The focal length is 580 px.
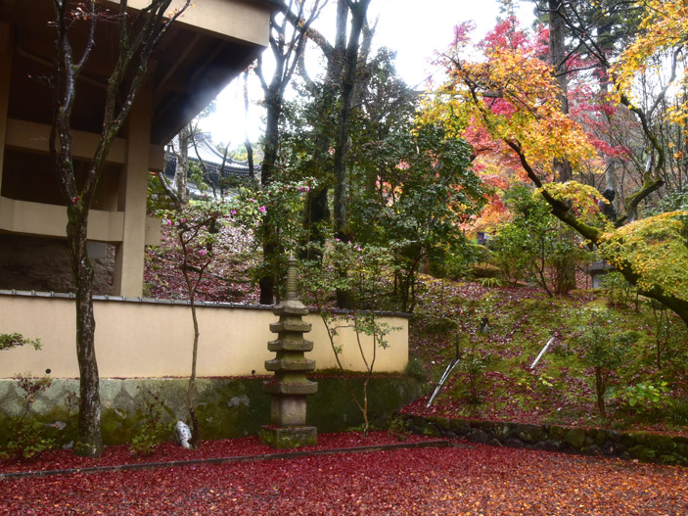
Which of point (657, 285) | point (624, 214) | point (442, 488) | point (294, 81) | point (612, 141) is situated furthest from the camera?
point (612, 141)

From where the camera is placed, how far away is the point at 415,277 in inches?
461

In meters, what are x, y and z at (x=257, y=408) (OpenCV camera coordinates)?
(-1.20, 2.12, 8.19)

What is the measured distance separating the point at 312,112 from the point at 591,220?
18.2 feet

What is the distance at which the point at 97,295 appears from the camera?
24.0 feet

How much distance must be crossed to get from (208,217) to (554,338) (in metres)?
6.76

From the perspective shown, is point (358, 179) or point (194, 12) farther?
point (358, 179)

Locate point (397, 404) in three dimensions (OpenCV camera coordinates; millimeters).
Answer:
(907, 2456, 9642)

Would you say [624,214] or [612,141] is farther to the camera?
[612,141]

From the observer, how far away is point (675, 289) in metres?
7.13

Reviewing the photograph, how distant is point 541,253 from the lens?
12632mm

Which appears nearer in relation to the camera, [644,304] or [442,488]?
[442,488]

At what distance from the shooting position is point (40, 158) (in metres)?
11.0

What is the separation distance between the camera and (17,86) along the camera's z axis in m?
10.4

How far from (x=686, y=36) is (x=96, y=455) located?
8718 millimetres

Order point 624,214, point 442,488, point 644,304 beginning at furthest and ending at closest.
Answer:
point 644,304 > point 624,214 > point 442,488

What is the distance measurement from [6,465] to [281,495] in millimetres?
2846

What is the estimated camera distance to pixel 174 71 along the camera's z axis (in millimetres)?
10066

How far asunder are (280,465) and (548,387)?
4.75 metres

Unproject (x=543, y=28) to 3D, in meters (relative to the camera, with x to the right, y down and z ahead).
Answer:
(5.38, -6.14, 15.66)

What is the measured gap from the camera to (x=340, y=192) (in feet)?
33.7

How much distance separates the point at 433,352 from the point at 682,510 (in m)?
6.18

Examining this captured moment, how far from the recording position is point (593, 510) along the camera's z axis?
5.02m
